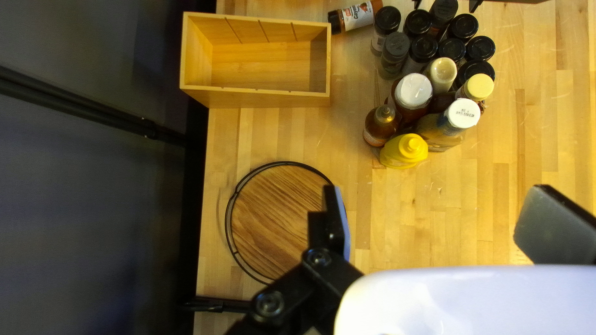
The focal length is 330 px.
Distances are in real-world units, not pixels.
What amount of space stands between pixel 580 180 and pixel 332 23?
0.554 m

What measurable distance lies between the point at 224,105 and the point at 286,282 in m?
0.630

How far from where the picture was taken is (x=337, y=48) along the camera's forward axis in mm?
688

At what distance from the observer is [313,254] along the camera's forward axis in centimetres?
10.7

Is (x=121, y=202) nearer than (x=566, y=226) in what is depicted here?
No

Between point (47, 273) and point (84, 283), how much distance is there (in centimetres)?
8.0

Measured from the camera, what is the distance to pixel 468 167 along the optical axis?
63.0cm

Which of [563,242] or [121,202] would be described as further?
[121,202]

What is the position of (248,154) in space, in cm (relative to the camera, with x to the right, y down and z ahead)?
(-10.3, -4.1, 69.7)

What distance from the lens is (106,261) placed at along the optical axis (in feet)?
2.094

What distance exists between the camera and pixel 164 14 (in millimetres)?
811

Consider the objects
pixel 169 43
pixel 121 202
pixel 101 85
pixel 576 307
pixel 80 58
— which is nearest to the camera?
pixel 576 307

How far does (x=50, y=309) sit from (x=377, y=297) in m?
0.641

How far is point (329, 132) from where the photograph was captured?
2.216ft

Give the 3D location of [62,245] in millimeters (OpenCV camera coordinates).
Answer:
(-391, 120, 545)

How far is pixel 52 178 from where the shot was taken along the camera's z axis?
0.527 metres

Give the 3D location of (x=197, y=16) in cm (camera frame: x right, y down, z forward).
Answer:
(-18.3, -29.2, 60.5)

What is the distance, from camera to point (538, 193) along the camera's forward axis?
137 mm

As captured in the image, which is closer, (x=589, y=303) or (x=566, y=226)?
(x=589, y=303)

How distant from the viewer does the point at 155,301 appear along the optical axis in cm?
78.9

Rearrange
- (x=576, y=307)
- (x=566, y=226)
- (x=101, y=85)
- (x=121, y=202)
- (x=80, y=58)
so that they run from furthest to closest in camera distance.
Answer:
(x=121, y=202) → (x=101, y=85) → (x=80, y=58) → (x=566, y=226) → (x=576, y=307)
